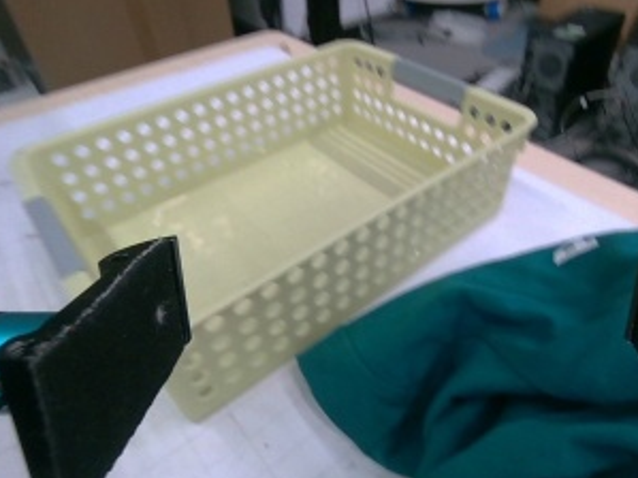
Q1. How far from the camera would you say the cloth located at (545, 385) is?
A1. 168 mm.

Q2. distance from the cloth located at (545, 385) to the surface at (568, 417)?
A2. 13 mm.

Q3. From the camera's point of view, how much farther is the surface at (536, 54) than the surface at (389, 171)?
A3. 1049 mm.

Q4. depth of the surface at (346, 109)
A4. 460 mm.

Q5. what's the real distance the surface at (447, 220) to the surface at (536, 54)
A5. 1440 mm.

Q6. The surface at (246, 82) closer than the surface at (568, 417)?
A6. No.

